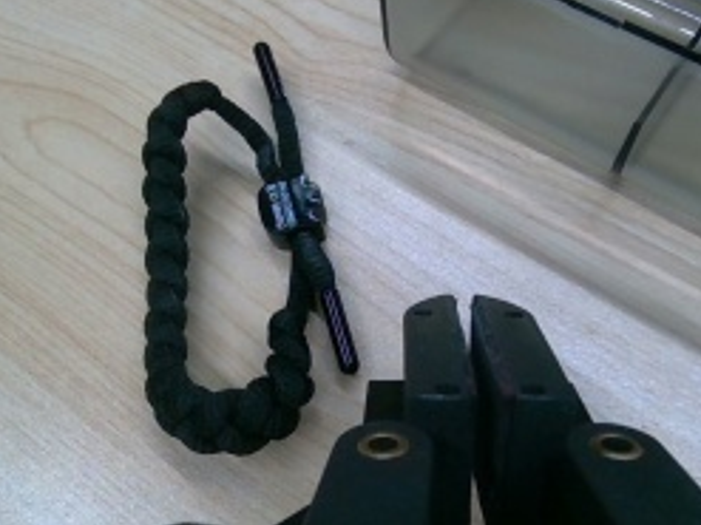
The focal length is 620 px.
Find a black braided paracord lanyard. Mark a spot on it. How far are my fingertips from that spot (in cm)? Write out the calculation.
Where the fingertips would meet: pixel (459, 362), depth ~ 11.2 cm
Black braided paracord lanyard: pixel (222, 418), depth ~ 10.6 cm
Ahead = object depth - fingertip depth = 10.6 - 11.2 = -0.6 cm
Right of the fingertips ~ -4.1 cm
Down from the fingertips ~ 0.9 cm
Straight-line distance = sqrt(ahead**2 + right**2 + down**2) = sqrt((-0.6)**2 + (-4.1)**2 + 0.9**2) = 4.2 cm
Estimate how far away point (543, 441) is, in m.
0.075
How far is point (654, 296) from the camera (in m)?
0.133
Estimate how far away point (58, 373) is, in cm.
12.9
